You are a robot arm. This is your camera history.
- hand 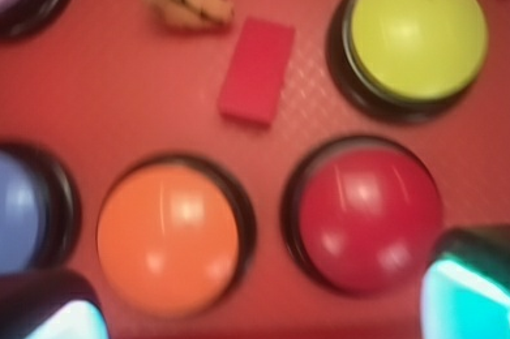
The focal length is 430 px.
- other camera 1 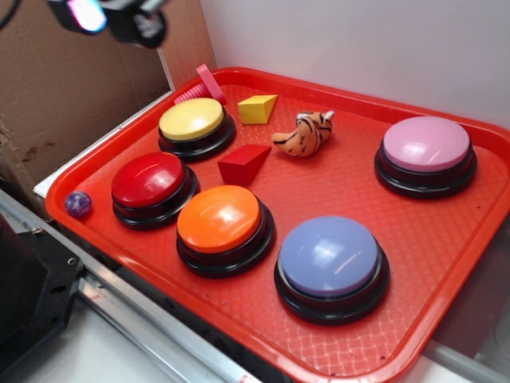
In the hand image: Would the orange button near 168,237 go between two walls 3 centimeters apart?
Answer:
nope
